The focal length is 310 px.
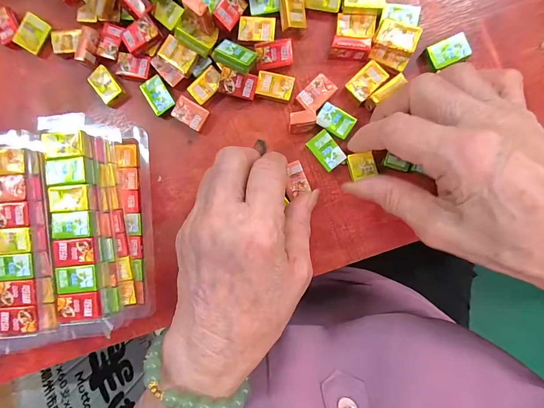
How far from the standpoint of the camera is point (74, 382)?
0.37 metres

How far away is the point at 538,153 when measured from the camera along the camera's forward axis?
0.15m

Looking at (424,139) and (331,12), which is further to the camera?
(331,12)

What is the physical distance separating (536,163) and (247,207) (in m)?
0.13

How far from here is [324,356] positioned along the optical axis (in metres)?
0.23

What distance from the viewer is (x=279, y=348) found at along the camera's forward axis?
0.769 feet

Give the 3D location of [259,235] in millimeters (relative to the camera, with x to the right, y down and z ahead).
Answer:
(-7, 15, 152)

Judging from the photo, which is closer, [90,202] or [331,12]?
[90,202]

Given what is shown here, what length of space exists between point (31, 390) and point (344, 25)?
45.3 centimetres

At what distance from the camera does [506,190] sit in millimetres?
145

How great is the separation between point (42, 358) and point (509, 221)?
0.33 metres

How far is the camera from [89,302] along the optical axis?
0.18 m

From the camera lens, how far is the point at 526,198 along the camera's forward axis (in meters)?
0.14

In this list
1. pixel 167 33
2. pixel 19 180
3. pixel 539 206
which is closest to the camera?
pixel 539 206

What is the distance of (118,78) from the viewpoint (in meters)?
0.22

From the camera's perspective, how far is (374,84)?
0.699 ft

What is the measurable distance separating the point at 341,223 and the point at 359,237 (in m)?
0.02

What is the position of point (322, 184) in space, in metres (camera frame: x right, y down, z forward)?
(0.035, -0.014, 0.221)

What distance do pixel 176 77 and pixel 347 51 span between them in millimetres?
119

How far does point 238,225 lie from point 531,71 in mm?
224

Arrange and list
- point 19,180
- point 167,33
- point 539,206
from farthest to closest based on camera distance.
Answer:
point 167,33
point 19,180
point 539,206

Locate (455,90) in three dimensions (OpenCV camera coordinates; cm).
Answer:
(9.6, -5.9, 16.9)
